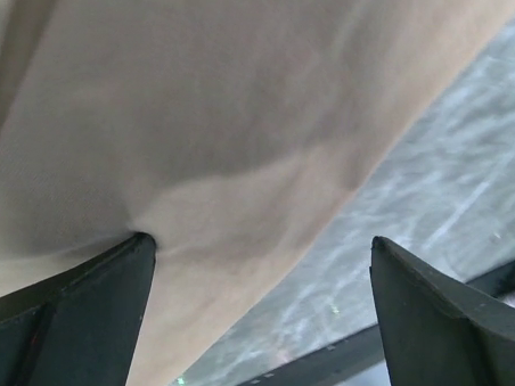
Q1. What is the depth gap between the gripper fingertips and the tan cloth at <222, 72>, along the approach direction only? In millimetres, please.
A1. Roughly 11 mm.

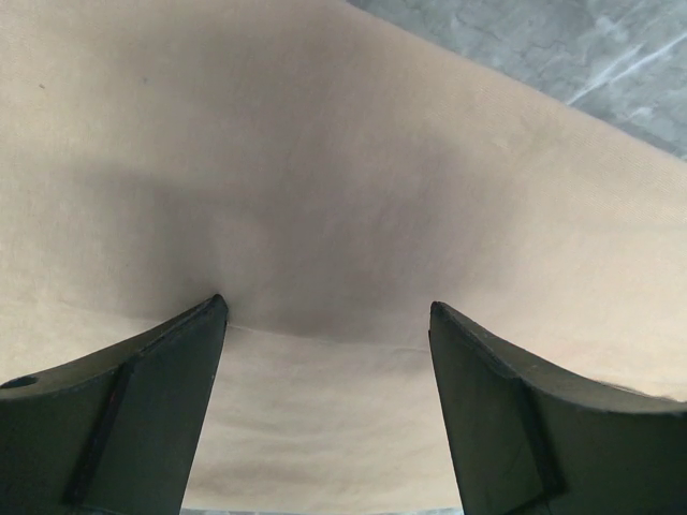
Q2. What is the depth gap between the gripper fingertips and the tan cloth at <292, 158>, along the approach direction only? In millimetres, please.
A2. Roughly 26 mm.

